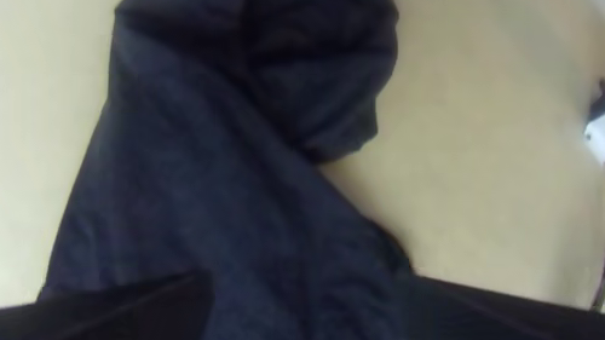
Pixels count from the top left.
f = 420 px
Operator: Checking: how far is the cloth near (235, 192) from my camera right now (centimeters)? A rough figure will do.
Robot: I'd estimate 26 centimeters.
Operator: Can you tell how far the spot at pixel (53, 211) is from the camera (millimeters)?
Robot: The depth is 242 millimeters.
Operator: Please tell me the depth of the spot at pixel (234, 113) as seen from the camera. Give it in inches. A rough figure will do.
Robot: 11 inches, roughly.
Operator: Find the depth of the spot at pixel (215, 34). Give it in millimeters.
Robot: The spot at pixel (215, 34) sits about 296 millimeters away.
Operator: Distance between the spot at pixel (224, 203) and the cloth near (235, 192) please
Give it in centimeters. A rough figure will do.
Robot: 1 centimeter or so.
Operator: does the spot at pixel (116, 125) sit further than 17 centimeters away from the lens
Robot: yes
